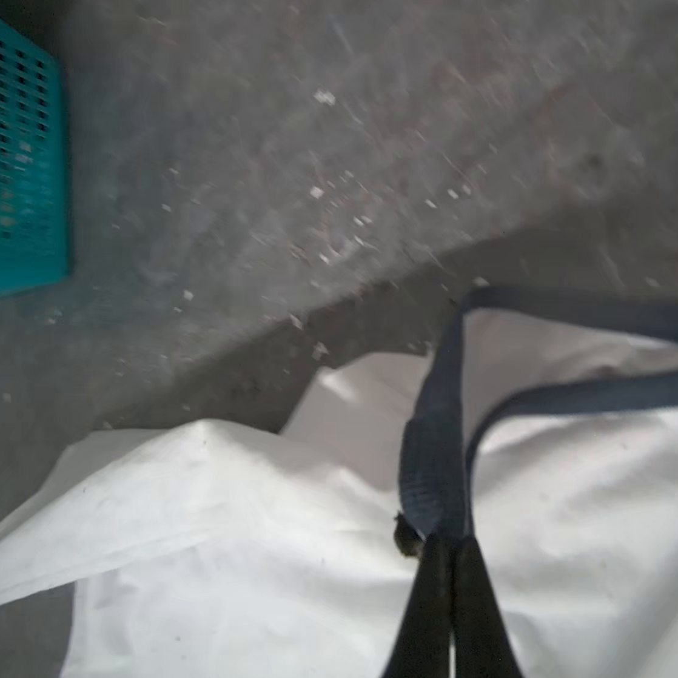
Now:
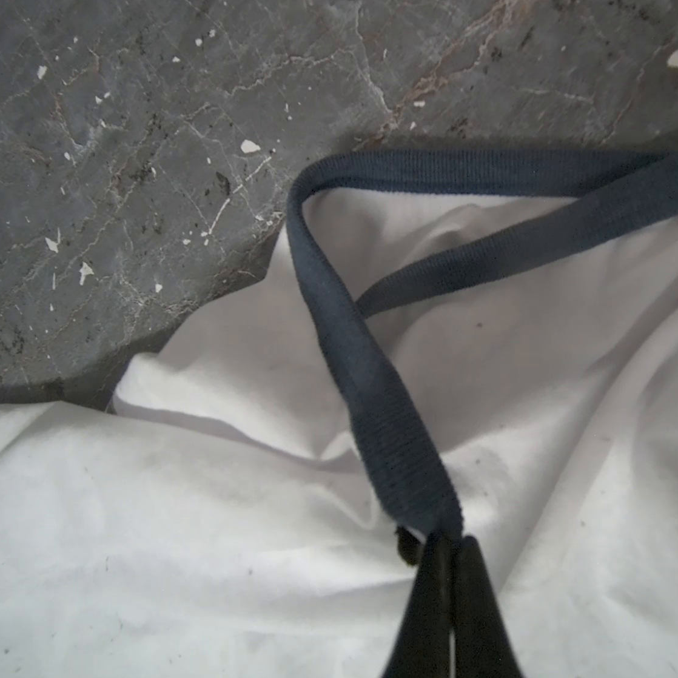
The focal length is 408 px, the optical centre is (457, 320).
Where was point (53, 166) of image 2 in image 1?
[310, 263]
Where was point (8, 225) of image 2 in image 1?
[264, 299]
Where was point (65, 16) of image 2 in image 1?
[344, 154]
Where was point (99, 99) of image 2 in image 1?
[360, 221]
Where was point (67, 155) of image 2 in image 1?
[323, 258]
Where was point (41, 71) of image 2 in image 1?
[316, 192]
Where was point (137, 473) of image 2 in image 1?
[356, 541]
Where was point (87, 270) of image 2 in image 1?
[322, 349]
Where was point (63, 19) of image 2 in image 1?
[343, 157]
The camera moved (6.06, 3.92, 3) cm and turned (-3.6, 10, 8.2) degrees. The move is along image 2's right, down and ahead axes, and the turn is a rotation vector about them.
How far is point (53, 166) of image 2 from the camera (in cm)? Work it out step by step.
In image 1: (310, 263)
Lens distortion: small, but non-square pixels can throw off triangulation
Depth ~ 20.0 cm
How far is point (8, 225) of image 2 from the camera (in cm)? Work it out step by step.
In image 1: (264, 299)
Lens distortion: small
With the camera's turn undone = (264, 299) rotated by (3.6, -10, -8.2) degrees = (164, 306)
Parallax in x = 164 - 8 = 156 px
Pixels from centre = 164 - 457 = -293 px
Depth = (focal length * move right - pixels from centre * move ahead) / parallax = (408 * 6.06 - (-293) * 3) / 156 = (2472.48 - (-879)) / 156 = 3351.48 / 156 = 21.5 cm
